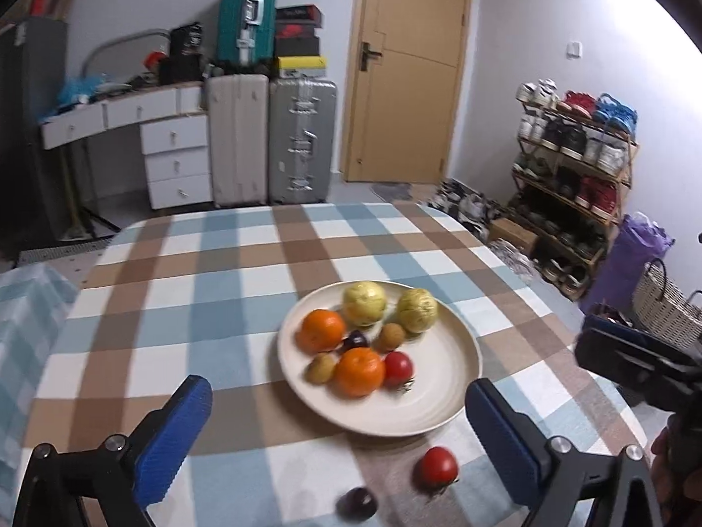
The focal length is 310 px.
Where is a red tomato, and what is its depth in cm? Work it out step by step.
Location: (398, 369)
Edge pixels: (398, 387), (399, 351)
Span in pixels = √((399 - 398)² + (387 - 351)²) = 36 px
Actual span ≈ 3.3 cm
Distance from the camera = focal length × actual span / span in pixels = 310 × 3.3 / 36 = 28.4 cm
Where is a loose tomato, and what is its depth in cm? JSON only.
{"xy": [437, 466], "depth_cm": 19.0}
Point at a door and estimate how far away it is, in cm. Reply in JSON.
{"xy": [408, 79], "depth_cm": 183.0}
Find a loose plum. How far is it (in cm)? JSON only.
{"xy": [357, 505], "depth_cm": 16.9}
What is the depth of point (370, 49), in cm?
161.4
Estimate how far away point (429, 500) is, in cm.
18.7
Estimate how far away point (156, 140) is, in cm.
119.4
